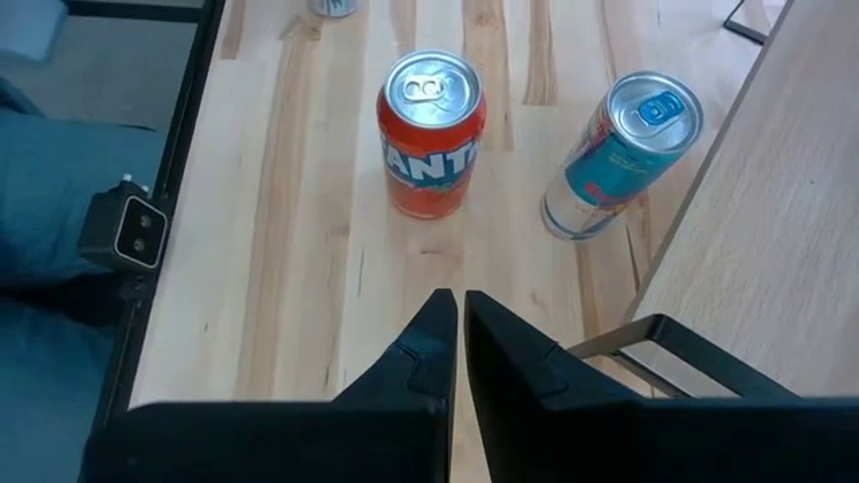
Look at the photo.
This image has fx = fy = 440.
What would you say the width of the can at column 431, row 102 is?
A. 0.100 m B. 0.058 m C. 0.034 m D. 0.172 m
B
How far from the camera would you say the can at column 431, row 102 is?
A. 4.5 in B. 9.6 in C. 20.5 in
B
